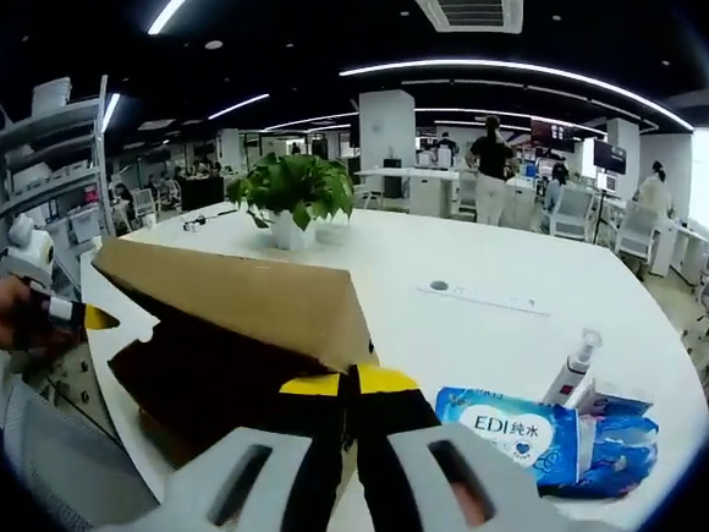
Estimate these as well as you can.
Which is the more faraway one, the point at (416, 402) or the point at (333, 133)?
The point at (333, 133) is the more distant one.
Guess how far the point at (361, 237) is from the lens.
About 0.83 meters from the camera.
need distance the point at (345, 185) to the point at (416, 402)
About 0.69 meters, straight-line.
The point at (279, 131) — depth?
About 5.12 meters from the camera.
